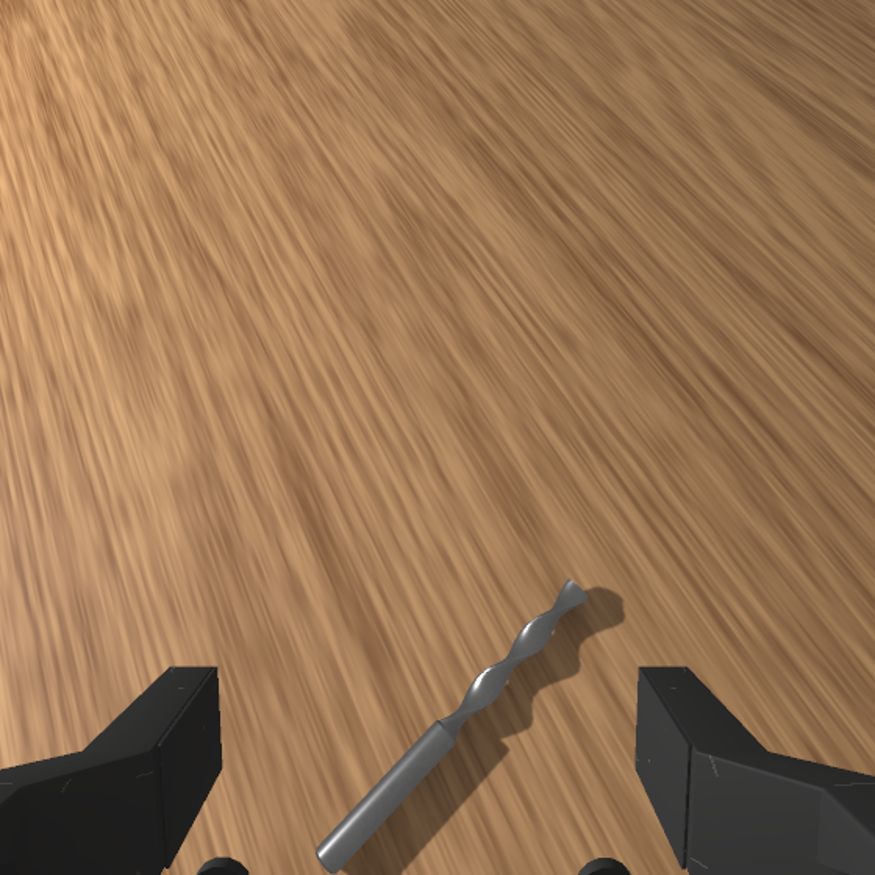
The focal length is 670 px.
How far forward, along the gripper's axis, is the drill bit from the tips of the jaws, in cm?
3.3 centimeters ahead.
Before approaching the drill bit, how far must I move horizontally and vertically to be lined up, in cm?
0.2 centimeters to the right and 2.4 centimeters down, then it's aligned.
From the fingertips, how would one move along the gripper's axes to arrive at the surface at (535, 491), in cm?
Should be 2.8 centimeters to the right, 2.4 centimeters up and 7.3 centimeters forward.
